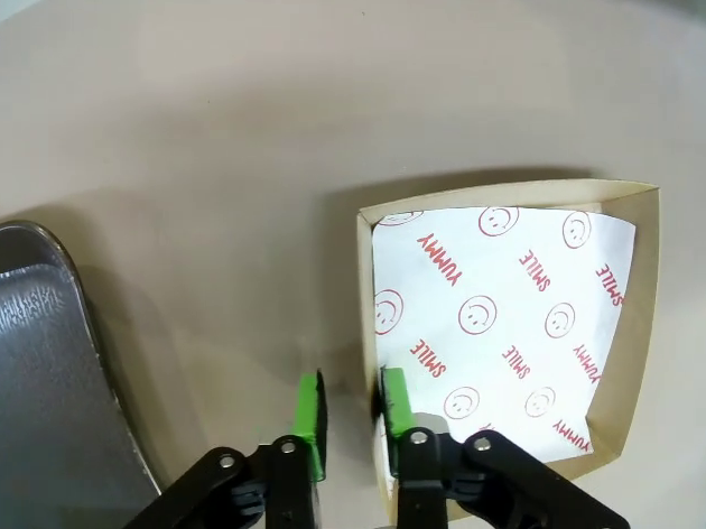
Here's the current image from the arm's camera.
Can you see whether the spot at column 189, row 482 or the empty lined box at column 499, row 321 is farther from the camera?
the empty lined box at column 499, row 321

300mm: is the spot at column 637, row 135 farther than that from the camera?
no

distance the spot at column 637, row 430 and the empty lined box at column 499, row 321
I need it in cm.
about 15.4cm

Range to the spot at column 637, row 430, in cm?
about 20.5cm

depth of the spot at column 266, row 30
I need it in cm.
about 13.6cm

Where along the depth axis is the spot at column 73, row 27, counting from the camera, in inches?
about 4.8in

